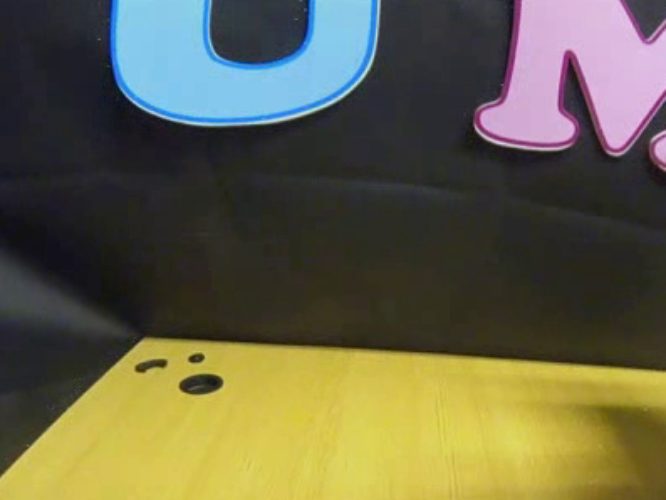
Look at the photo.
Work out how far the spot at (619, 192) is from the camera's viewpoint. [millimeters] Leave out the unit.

573

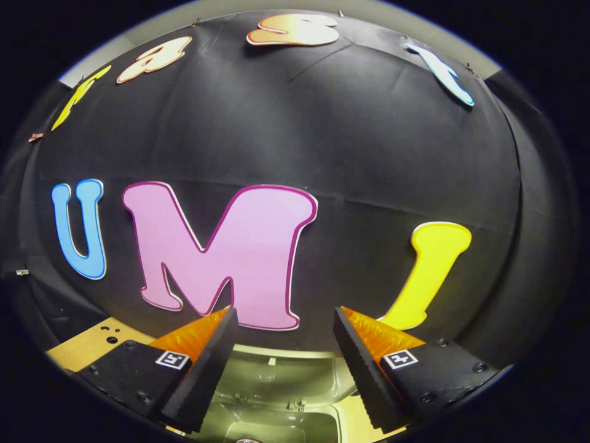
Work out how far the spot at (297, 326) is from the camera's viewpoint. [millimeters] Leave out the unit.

325

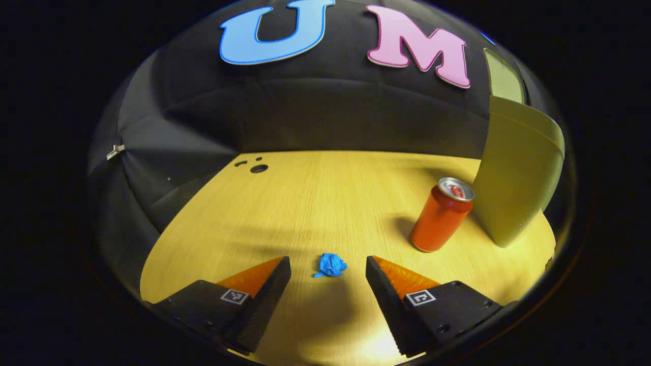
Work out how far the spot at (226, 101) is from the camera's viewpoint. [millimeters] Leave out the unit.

339

